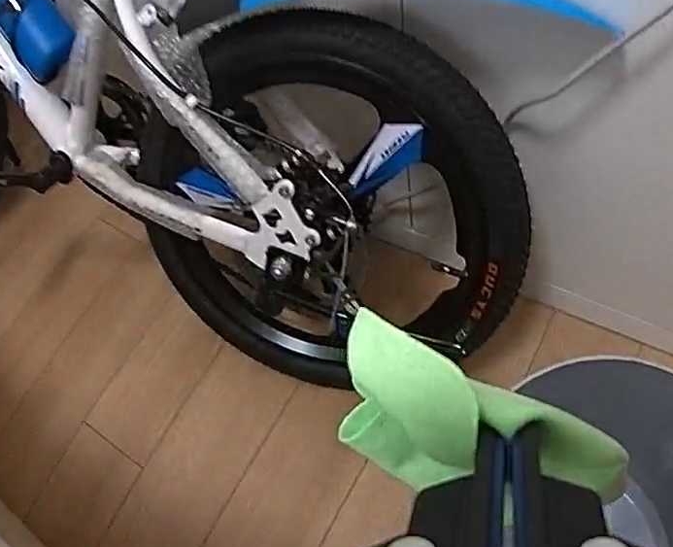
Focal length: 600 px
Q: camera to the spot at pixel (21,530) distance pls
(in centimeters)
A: About 52.4 centimeters.
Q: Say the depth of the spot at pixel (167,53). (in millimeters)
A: About 516 millimeters.
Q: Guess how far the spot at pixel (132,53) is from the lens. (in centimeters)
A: About 51.2 centimeters.
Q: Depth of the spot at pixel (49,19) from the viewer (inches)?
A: About 23.7 inches.
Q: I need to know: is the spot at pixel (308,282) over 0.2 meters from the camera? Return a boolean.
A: True
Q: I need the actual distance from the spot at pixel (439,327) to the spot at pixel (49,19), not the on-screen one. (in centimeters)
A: About 58.1 centimeters.
